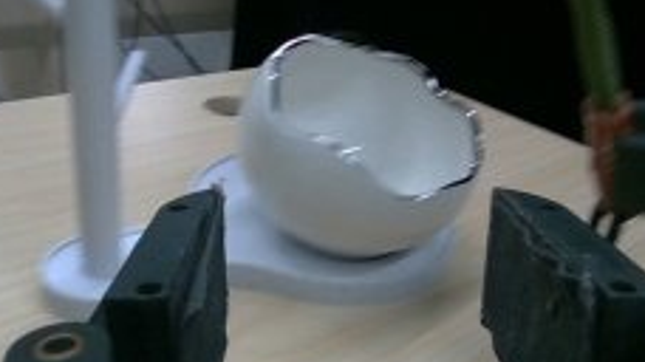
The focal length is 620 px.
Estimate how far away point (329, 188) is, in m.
0.29
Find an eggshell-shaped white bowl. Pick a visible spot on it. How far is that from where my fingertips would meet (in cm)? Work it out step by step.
Where the fingertips would meet: pixel (360, 233), depth ≈ 11.4 cm
Eggshell-shaped white bowl: pixel (346, 171), depth ≈ 28.4 cm
Forward = object depth − fingertip depth = 28.4 − 11.4 = 17.0 cm
Right of the fingertips ≈ 0.8 cm
Down from the fingertips ≈ -1.7 cm
Total distance = √(forward² + right² + down²) = √(17.0² + 0.8² + (-1.7)²) = 17.1 cm
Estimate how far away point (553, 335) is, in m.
0.08
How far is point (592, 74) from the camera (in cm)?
19.1
